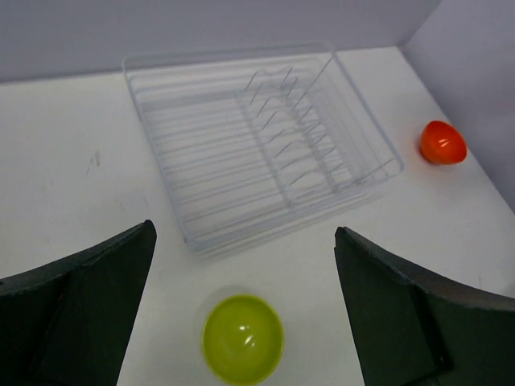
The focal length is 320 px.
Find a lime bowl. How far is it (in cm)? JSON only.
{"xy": [244, 333], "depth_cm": 44.9}
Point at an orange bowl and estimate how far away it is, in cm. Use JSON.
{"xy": [442, 145], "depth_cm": 74.0}
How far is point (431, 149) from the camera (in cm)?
70.4
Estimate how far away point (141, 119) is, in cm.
55.8
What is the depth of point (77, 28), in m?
0.484
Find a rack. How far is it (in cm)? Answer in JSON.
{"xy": [265, 141], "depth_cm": 62.3}
